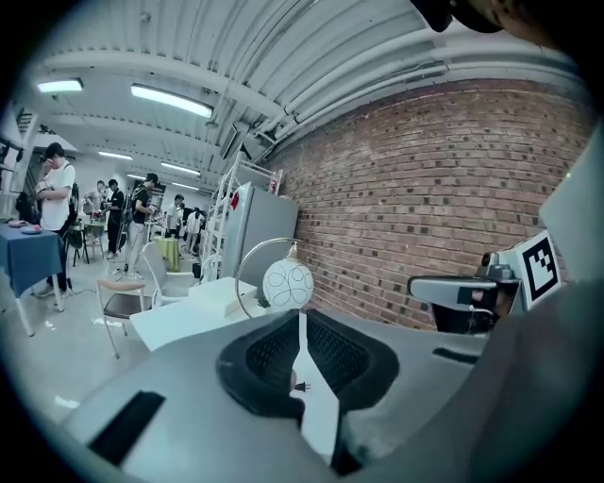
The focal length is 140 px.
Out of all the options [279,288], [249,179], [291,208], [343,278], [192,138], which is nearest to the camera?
[279,288]

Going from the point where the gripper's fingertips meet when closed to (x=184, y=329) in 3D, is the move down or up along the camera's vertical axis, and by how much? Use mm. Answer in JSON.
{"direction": "down", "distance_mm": 276}

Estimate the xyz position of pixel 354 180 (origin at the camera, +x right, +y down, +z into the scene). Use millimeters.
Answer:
(410, -486, 1065)

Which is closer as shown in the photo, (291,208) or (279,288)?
(279,288)

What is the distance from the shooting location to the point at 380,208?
0.888 m

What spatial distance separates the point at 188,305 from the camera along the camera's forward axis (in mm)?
547

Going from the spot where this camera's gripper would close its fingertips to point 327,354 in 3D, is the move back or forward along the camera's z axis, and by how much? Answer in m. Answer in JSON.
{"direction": "back", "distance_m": 0.030}

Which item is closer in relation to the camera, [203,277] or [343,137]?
[343,137]

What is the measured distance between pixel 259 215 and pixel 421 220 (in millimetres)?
1168

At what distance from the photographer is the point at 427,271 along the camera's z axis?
2.091 ft

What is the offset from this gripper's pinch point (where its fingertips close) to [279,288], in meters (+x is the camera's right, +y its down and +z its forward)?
(-0.062, 0.055, 0.201)

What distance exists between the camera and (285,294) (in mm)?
309

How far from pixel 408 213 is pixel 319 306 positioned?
0.982m

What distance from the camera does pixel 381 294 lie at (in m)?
0.808

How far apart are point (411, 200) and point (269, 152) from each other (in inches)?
93.34

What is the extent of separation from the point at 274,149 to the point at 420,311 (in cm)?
298.1

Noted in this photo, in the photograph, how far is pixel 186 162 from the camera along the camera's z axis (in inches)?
125.04

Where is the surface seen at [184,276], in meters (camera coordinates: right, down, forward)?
(-1.282, 0.392, 1.244)

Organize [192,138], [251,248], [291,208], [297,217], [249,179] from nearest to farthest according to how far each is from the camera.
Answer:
[251,248], [291,208], [297,217], [249,179], [192,138]

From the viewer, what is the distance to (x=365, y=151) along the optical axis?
1005 millimetres

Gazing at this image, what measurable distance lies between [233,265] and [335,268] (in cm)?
82.8

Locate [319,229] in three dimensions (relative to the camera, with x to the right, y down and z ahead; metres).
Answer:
(0.143, -0.099, 1.283)

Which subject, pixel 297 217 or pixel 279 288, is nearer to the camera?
pixel 279 288

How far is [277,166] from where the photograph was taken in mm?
2110

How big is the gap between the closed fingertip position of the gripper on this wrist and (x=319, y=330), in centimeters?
2.3

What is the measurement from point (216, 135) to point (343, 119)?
2593 mm

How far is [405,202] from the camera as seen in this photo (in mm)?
767
